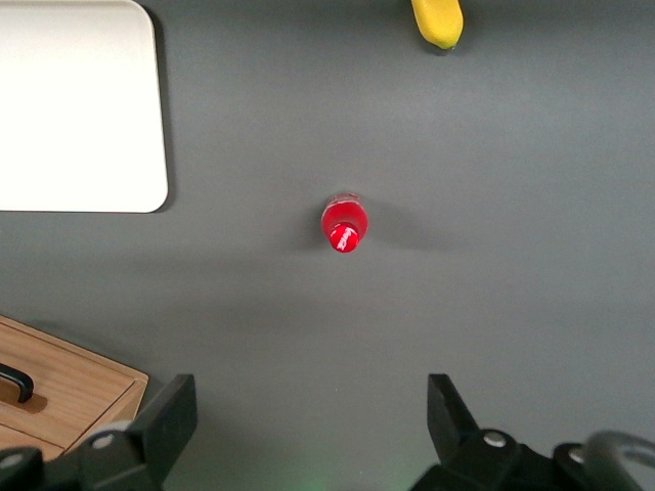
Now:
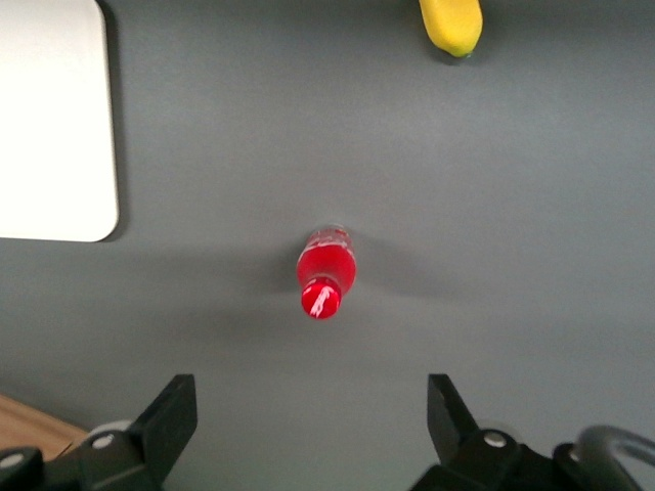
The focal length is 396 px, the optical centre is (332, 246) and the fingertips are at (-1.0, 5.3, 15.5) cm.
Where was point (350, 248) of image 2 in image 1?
[362, 206]
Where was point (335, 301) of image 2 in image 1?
[355, 239]
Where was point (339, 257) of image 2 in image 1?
[355, 210]
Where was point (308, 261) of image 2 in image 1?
[331, 213]
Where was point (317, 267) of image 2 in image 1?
[340, 216]
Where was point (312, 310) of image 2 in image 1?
[338, 245]
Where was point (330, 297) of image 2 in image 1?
[351, 236]
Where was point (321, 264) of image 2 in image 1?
[343, 214]
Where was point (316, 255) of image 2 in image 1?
[338, 208]
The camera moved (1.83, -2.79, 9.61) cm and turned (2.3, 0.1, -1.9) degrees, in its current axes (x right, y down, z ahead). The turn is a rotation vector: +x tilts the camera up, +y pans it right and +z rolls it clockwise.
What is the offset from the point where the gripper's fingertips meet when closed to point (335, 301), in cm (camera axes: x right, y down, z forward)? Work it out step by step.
In image 1: (355, 239)
Lens distortion: small
Without the rotation = (355, 239) rotated by (-2.3, -0.1, 1.9) degrees = (354, 256)
Parallax in y = 256 − 301 = -45 px
Pixels from centre = 256 − 246 = 10 px
Depth = (focal length × move down − pixels from centre × move ahead) ÷ parallax = (396 × (-2.79) − 10 × 9.61) ÷ (-45) = (-1104.84 − 96.1) ÷ (-45) = -1200.94 ÷ (-45) = 26.7 cm
Right of the camera = (x − centre x) × depth ÷ focal length = (335 − 332) × 26.7 ÷ 396 = 0.2 cm
Down from the camera = (y − centre y) × depth ÷ focal length = (301 − 246) × 26.7 ÷ 396 = 3.7 cm
Offset = (right, down, depth) − fingertips = (0.2, 3.7, 26.7) − (-1.0, 5.3, 15.5) = (1.2, -1.6, 11.2) cm
Would the fingertips close on that exact spot? no
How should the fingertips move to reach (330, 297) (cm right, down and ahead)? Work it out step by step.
In image 1: (351, 236)
Lens distortion: small
Without the rotation = (351, 236) rotated by (-2.3, -0.1, 1.9) degrees = (350, 253)
Parallax in y = 253 − 297 = -44 px
Pixels from centre = 253 − 246 = 7 px
Depth = (focal length × move down − pixels from centre × move ahead) ÷ parallax = (396 × (-2.79) − 7 × 9.61) ÷ (-44) = (-1104.84 − 67.27) ÷ (-44) = -1172.11 ÷ (-44) = 26.6 cm
Right of the camera = (x − centre x) × depth ÷ focal length = (330 − 332) × 26.6 ÷ 396 = -0.1 cm
Down from the camera = (y − centre y) × depth ÷ focal length = (297 − 246) × 26.6 ÷ 396 = 3.4 cm
Offset = (right, down, depth) − fingertips = (-0.1, 3.4, 26.6) − (-1.0, 5.3, 15.5) = (0.9, -1.9, 11.1) cm
Would the fingertips close on that exact spot? no
